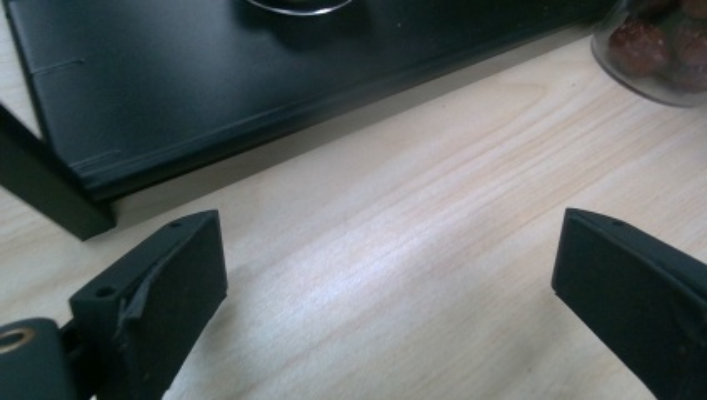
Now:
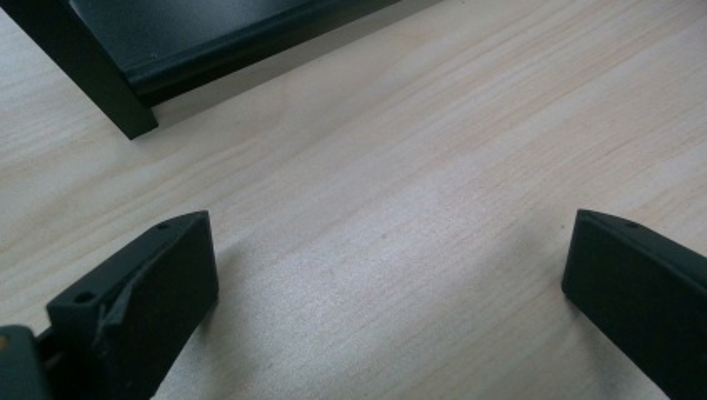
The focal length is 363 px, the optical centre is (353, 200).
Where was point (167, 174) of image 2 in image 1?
hidden
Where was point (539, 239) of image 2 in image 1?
[506, 381]
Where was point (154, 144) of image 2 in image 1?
[109, 245]
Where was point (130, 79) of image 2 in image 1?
[88, 185]
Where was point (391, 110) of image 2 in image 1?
[364, 223]
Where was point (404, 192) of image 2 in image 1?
[372, 320]
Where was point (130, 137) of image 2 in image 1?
[83, 238]
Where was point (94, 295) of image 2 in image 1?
on the gripper
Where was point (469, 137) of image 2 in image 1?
[441, 259]
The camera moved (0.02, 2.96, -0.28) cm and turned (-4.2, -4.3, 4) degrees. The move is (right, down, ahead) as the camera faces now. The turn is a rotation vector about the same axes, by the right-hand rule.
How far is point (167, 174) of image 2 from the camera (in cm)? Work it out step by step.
Match in image 1: hidden, so can't triangulate
Depth by eye ≈ 11.5 cm
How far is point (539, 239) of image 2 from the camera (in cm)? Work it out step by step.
Match in image 1: (506, 381)
Lens distortion: small
Without the rotation = (506, 381) rotated by (4.2, 4.3, -4) degrees = (545, 343)
Shift in y = 343 − 239 = 104 px
Pixels from centre = 343 − 200 = 143 px
Depth = (focal length × move down − pixels from centre × move ahead) ÷ shift = (363 × 2.96 − 143 × (-0.28)) ÷ 104 = (1074.48 − (-40.04)) ÷ 104 = 1114.52 ÷ 104 = 10.7 cm
